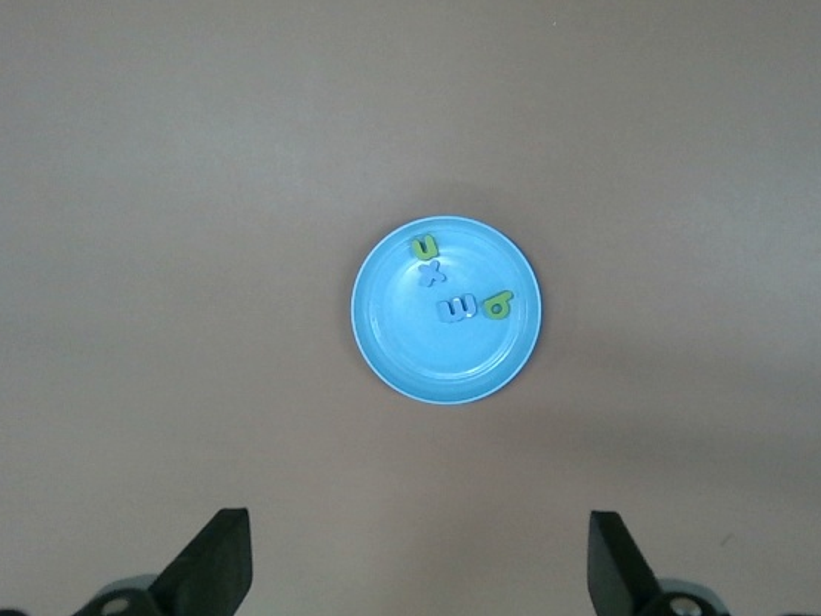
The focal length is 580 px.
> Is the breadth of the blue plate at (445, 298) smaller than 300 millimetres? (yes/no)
Yes
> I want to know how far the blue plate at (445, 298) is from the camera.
Somewhere near 621 millimetres.
